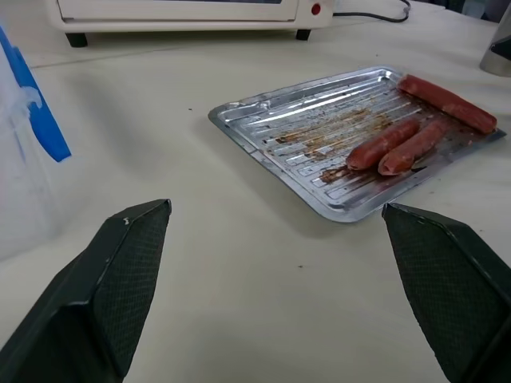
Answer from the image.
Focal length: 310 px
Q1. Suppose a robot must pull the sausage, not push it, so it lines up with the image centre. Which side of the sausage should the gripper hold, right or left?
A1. Left

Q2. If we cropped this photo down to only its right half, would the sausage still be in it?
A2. Yes

